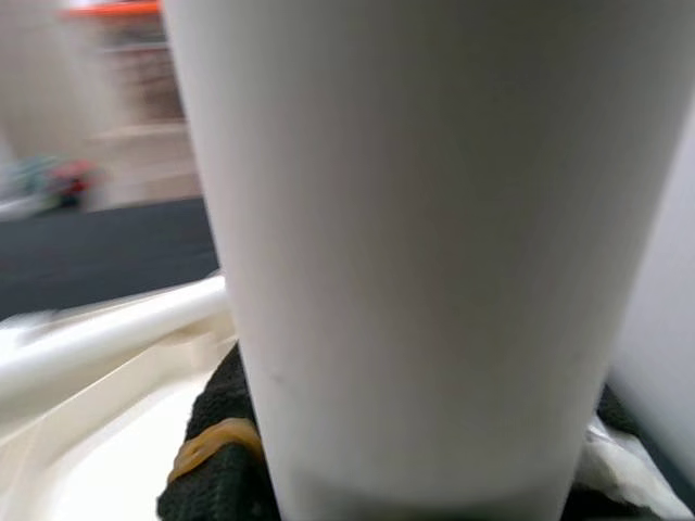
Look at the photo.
[request] How far apart are the surface at 147,110 and the surface at 560,310 in real space, point to point? Round it.
[reply] 102 cm
[request] Which of these two is further from the camera: the surface at 505,60, the surface at 147,110?
[reply] the surface at 147,110
[request] what depth is the surface at 133,145 at
Round it.
[reply] 91 cm
[request] At what distance from the camera does the surface at 528,162 appear? Round it.
[reply] 4 cm
[request] How far is the surface at 560,310 from me, looking through this camera? Round it.
[reply] 5 cm
[request] How far is the surface at 59,394 from me, looking through this camera? Round it.
[reply] 26 cm
[request] For this image, determine the depth of the surface at 440,55. Round it.
[reply] 4 cm
